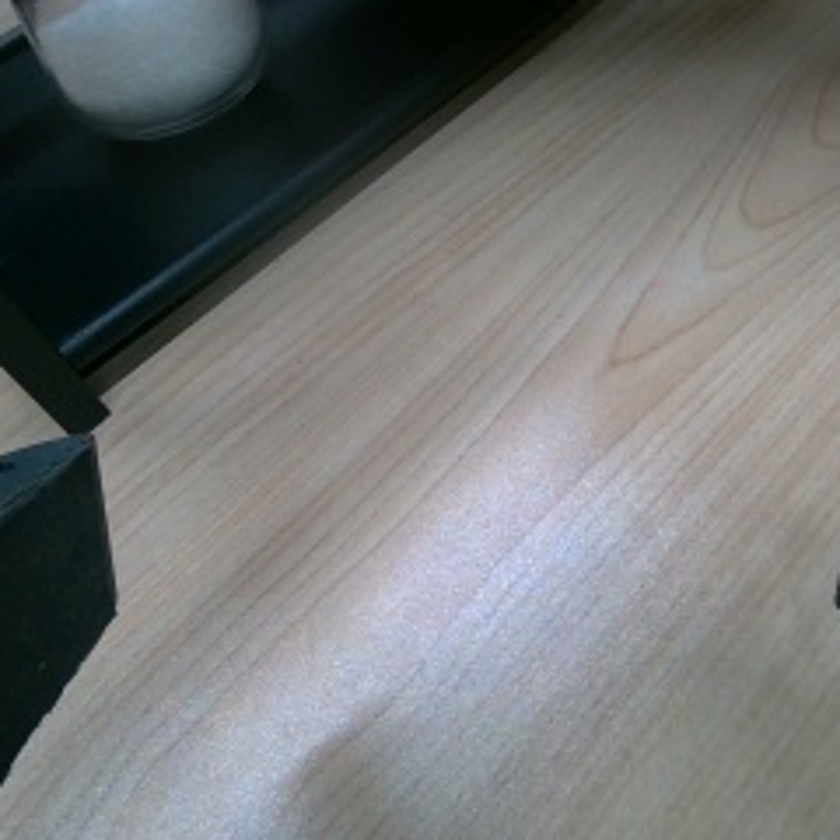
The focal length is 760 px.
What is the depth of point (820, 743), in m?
0.098
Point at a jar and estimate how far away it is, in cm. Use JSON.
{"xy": [152, 61], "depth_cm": 20.0}
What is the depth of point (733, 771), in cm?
9.9
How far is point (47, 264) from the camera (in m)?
0.197
